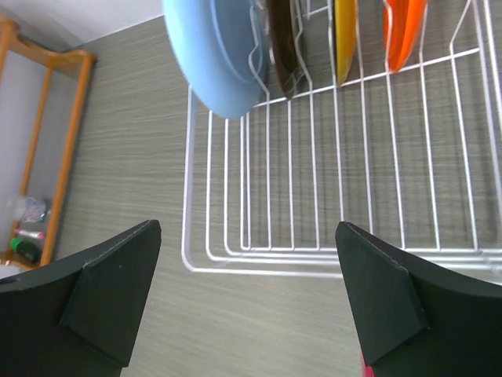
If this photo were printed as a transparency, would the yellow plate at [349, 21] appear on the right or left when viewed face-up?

right

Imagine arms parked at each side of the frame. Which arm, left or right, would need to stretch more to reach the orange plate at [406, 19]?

left

